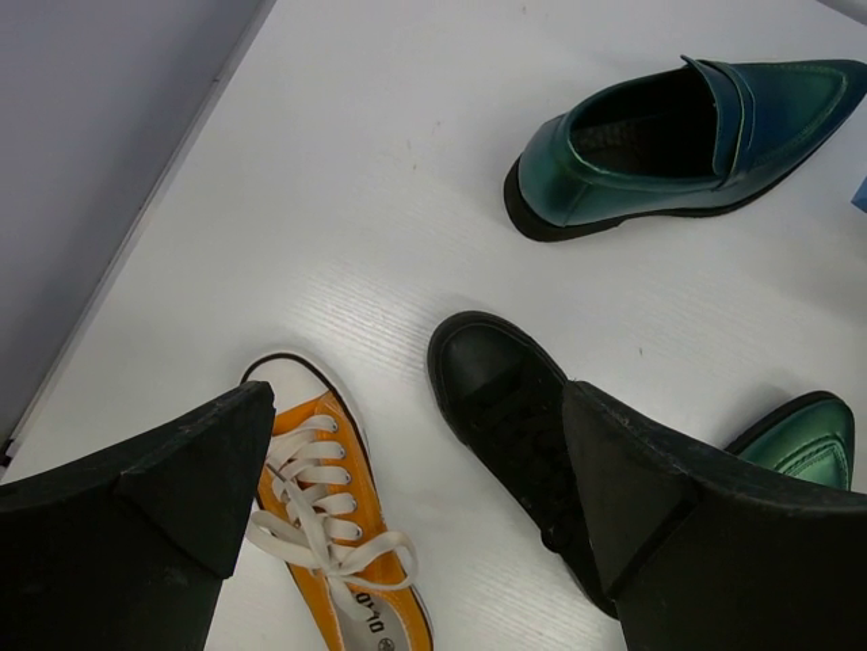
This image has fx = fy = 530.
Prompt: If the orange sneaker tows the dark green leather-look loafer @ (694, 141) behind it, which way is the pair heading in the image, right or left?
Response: left

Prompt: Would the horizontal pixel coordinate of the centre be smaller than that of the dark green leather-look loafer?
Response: yes

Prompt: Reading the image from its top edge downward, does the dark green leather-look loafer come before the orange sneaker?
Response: yes

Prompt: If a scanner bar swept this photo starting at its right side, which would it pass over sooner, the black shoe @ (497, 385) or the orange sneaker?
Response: the black shoe

